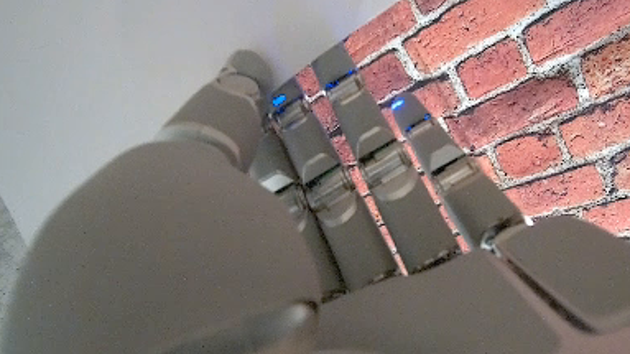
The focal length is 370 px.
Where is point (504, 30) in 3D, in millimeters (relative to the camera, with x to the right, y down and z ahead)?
(255, -180, 472)

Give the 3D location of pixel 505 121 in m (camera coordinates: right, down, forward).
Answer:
(0.287, -0.077, 0.524)

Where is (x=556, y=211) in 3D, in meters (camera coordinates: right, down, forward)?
(0.382, 0.050, 0.541)

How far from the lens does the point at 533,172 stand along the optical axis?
533 millimetres

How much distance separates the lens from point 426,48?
522 mm

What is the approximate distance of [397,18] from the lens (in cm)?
51.8

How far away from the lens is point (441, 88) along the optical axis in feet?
1.781

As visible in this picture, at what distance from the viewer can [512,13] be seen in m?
0.456

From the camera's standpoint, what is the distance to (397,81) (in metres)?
0.573

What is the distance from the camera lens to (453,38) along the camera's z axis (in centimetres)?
50.3

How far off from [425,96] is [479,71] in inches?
3.39

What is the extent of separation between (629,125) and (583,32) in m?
0.131

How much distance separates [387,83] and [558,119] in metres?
0.254

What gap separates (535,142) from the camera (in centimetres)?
51.4

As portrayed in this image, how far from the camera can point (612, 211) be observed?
502 mm
